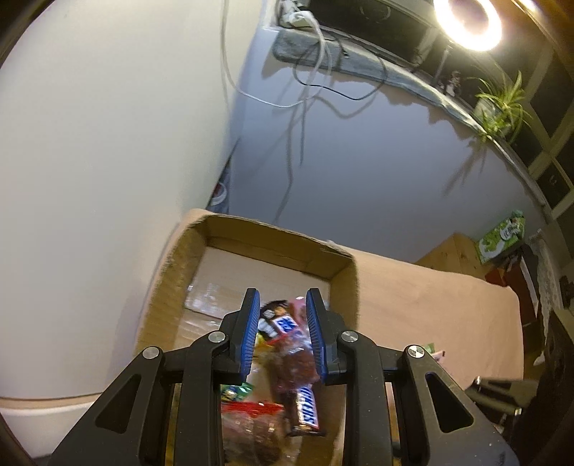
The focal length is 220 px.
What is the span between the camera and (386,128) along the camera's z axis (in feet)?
1.596

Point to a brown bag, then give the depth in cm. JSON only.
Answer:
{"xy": [298, 362], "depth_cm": 16.4}

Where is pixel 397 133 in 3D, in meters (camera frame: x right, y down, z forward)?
(0.310, -0.289, 0.489)

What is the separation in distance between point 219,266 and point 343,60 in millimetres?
486

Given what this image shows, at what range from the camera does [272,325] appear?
7.94 inches

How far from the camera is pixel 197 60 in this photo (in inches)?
7.10

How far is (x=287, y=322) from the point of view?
20.3cm

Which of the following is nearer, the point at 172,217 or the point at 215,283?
the point at 215,283

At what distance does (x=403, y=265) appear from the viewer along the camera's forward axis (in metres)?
0.311

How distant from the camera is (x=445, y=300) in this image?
0.955 ft

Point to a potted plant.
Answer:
(502, 104)

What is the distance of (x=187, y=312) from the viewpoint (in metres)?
0.212

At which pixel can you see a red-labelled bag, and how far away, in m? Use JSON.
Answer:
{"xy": [251, 409], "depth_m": 0.130}

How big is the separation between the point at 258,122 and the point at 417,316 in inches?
22.65

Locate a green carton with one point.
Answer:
(502, 237)

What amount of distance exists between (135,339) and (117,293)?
0.266ft

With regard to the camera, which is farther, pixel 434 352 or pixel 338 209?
pixel 338 209

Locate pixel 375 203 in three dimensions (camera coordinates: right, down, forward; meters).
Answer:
(0.328, -0.129, 0.723)

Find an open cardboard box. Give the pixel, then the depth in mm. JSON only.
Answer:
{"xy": [273, 247], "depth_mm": 241}

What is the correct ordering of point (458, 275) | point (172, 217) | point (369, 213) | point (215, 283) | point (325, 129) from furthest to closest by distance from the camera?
point (369, 213) → point (325, 129) → point (458, 275) → point (172, 217) → point (215, 283)

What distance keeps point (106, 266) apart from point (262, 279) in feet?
0.553

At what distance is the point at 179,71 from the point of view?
0.157 m
